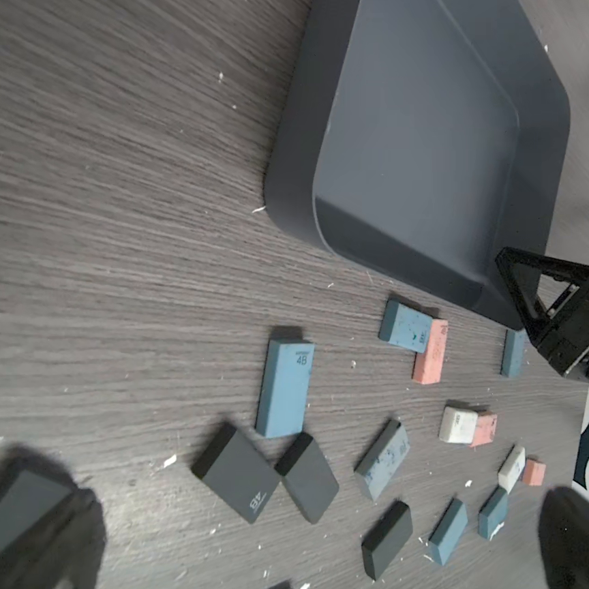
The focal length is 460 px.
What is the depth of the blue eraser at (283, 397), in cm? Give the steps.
Physical size ≈ 4.5 cm
Edge pixels: (277, 436), (292, 341)
Size in pixels = sqrt((292 - 277)^2 + (436 - 341)^2) = 96 px
Distance = focal length * physical size / size in pixels = 460 * 4.5 / 96 = 21.6 cm
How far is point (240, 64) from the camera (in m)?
0.200
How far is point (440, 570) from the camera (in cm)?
39.8
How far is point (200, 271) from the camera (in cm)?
19.6
